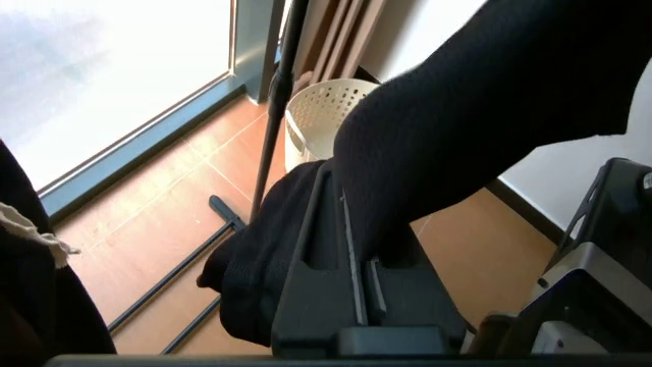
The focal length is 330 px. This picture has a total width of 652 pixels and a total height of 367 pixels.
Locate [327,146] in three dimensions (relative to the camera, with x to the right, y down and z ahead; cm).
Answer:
(2.0, -15.1, 137.3)

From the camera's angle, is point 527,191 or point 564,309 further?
point 527,191

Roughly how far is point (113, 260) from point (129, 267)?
0.055 meters

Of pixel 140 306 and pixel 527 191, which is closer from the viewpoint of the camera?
pixel 140 306

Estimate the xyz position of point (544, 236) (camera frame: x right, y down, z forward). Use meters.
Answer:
(1.016, 0.246, 1.489)

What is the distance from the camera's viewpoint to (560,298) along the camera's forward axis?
1.407ft

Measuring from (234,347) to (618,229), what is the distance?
974mm

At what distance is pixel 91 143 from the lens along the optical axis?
3.645ft

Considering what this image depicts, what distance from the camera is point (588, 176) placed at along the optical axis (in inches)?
47.51

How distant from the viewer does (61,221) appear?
3.394 ft

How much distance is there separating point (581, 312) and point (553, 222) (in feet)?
3.907

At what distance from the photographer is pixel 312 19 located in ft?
3.957

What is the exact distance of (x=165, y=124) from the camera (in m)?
1.222

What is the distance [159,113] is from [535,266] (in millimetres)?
1657

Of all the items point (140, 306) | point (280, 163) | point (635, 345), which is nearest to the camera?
point (635, 345)

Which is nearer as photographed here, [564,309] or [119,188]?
[564,309]

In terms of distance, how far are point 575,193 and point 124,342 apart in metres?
1.652

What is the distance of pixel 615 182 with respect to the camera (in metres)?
0.506

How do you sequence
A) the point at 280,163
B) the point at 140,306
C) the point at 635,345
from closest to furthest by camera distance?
the point at 635,345 → the point at 140,306 → the point at 280,163

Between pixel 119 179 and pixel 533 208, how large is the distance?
5.460 feet

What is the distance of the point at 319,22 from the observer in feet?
3.923

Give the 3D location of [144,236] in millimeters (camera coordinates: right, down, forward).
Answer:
(-585, 176, 1072)

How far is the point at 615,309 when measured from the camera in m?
0.411
